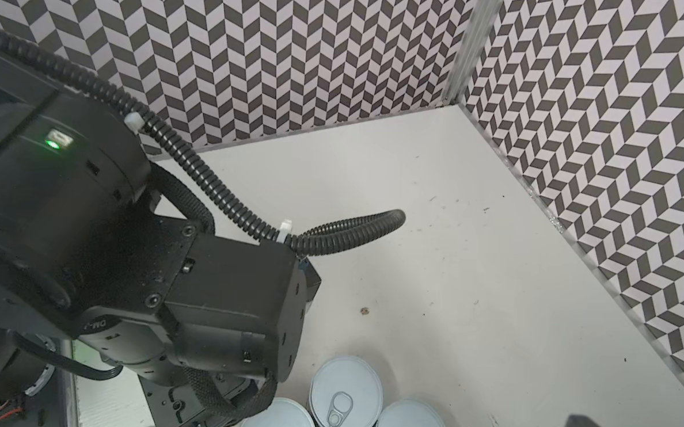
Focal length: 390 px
**Compute the depth of the spot at pixel [270, 73] in camera coordinates.**
644 millimeters

**Estimate the camera's range to the spot at pixel [534, 370].**
479 millimeters

**Say the depth of the spot at pixel [662, 334].**
546 millimeters

**How far off is the spot at pixel [542, 7] from whoever took this picture?**
642 millimeters

